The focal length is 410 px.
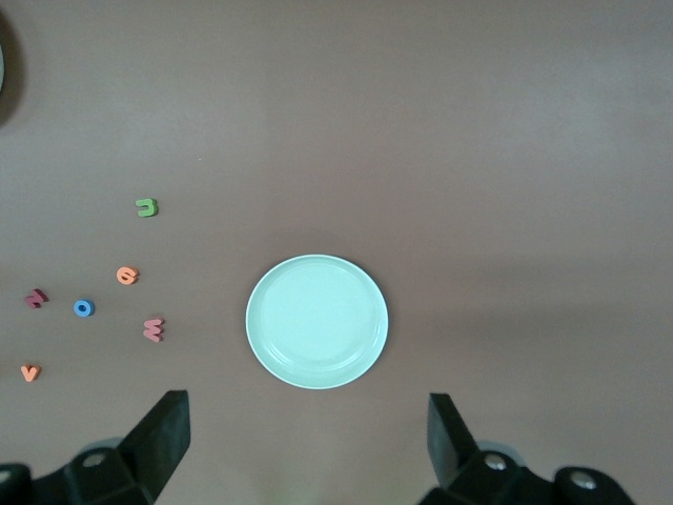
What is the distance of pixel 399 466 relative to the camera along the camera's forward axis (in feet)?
2.080

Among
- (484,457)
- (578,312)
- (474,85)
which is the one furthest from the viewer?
(578,312)

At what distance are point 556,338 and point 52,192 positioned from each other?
2.457 ft

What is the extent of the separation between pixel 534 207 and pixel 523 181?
0.040 meters

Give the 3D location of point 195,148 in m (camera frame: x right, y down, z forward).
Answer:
(-0.195, -0.143, 0.549)

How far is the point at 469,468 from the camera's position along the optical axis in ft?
0.340

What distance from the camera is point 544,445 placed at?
2.033ft

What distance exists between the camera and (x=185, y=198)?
56.2cm

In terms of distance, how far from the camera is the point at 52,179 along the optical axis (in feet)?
1.840

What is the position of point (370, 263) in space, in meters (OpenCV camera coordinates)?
(0.044, 0.013, 0.573)

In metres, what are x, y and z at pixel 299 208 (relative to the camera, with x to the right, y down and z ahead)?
(-0.055, -0.062, 0.561)

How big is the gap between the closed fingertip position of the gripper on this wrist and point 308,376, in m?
0.447

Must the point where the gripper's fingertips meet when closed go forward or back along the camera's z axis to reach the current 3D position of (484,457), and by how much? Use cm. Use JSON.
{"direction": "back", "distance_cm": 5.7}

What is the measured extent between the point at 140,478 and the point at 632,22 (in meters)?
0.682

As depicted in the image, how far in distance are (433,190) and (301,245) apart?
7.75 inches

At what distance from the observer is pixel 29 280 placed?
589 millimetres

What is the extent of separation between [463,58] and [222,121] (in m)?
0.325

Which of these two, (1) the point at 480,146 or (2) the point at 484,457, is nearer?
(2) the point at 484,457

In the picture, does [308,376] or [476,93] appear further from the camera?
[308,376]

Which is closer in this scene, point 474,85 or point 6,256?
point 474,85

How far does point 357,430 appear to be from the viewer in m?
0.624

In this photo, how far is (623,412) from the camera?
1.988 feet

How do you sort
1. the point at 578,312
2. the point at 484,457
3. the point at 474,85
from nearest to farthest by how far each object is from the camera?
the point at 484,457 < the point at 474,85 < the point at 578,312

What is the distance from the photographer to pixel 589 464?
2.043 ft

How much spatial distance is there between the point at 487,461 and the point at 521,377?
56.3 centimetres

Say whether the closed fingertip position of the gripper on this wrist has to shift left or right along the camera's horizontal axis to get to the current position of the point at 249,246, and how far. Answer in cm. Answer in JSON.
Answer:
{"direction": "left", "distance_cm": 11.5}

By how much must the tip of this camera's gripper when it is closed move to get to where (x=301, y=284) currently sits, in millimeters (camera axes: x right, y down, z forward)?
(-42, -17, 411)
